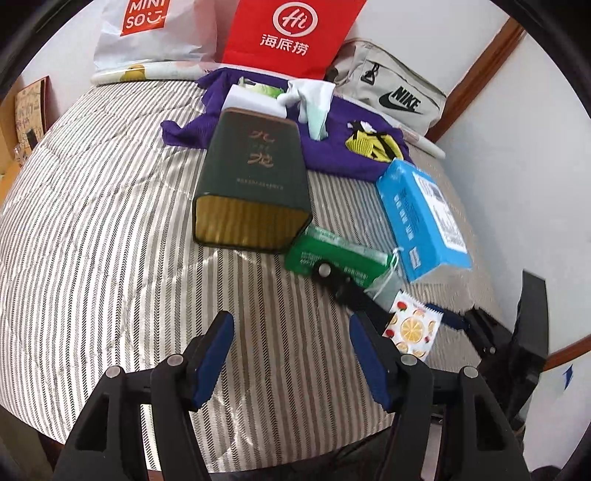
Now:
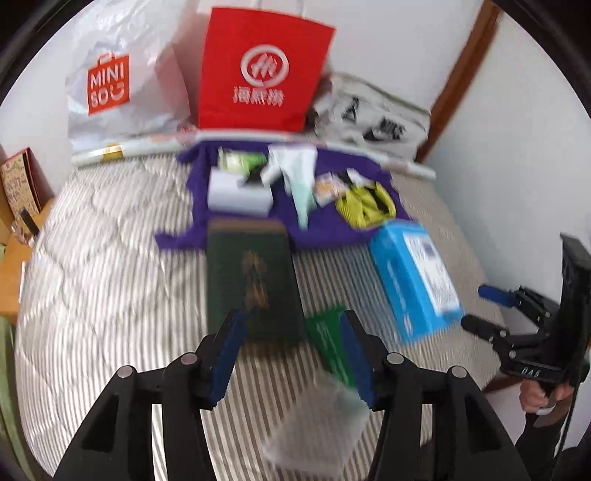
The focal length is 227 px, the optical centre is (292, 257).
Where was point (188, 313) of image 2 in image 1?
[179, 196]
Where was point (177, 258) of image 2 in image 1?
[180, 151]
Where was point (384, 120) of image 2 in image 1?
[401, 89]
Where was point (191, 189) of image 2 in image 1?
[208, 99]
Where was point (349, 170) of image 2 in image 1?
[362, 122]
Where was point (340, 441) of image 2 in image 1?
[332, 379]
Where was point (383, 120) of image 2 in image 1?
[400, 89]
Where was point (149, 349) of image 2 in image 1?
[125, 225]
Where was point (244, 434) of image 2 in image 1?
hidden
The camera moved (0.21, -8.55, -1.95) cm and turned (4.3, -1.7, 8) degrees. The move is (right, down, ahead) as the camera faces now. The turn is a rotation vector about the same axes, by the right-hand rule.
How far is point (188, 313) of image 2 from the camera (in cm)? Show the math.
Same point in image 1: (179, 196)
Lens distortion: too large to triangulate
Depth ≈ 21.3 cm
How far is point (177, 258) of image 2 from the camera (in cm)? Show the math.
Same point in image 1: (180, 151)
Lens distortion: too large to triangulate
Depth ≈ 24.1 cm
